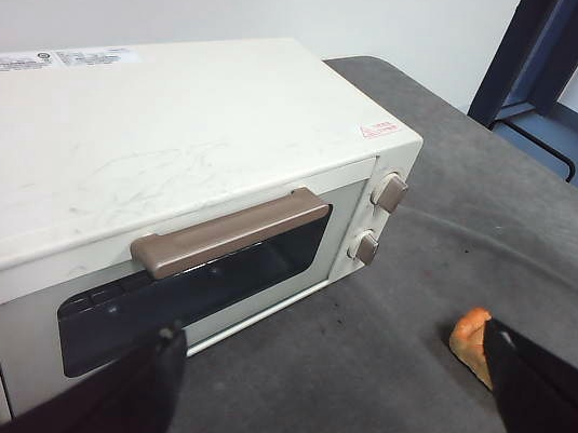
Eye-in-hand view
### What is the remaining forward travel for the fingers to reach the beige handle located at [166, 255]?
Around 14.9 cm

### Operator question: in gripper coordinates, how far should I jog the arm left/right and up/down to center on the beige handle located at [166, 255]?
9.7 cm left / 4.6 cm down

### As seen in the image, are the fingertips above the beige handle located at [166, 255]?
No

